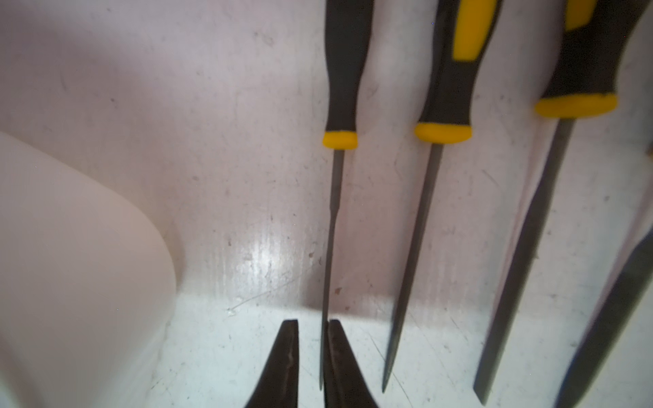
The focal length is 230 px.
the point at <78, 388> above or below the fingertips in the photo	below
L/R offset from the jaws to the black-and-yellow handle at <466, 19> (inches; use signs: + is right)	+1.7
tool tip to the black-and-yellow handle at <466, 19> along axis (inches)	0.7
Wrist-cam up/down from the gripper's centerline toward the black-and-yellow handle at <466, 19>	up
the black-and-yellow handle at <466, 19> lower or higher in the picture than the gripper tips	higher
